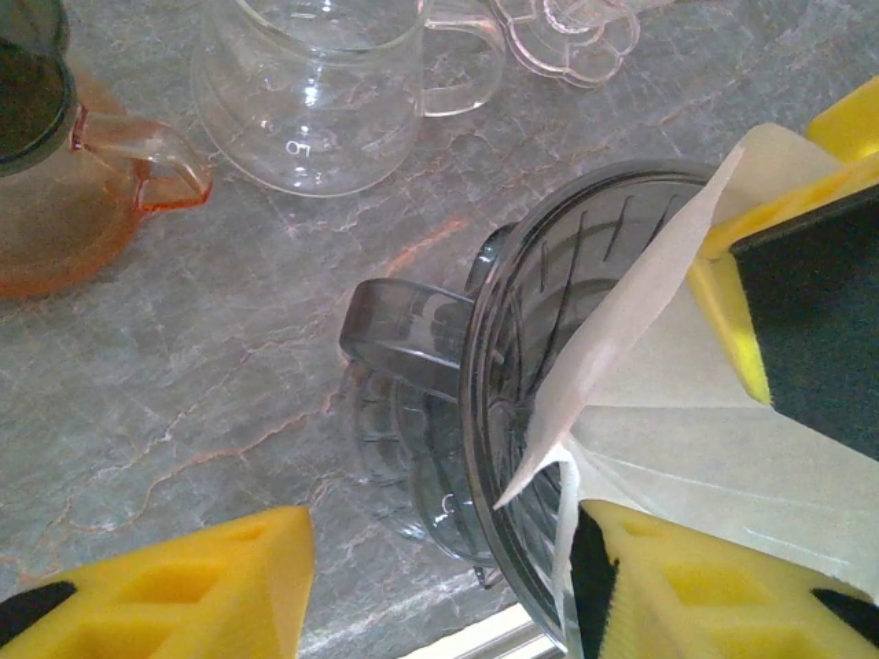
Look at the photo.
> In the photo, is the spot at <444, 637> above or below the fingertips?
below
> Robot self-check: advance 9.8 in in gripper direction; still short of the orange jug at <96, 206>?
no
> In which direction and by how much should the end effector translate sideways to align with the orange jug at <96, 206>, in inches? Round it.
6 in left
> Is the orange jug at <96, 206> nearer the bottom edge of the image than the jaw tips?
no
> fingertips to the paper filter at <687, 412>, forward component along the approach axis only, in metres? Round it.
approximately 0.05 m
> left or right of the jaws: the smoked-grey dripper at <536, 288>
right
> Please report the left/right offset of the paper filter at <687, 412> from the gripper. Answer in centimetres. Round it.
6 cm right
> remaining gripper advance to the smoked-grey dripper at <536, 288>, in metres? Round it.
approximately 0.03 m
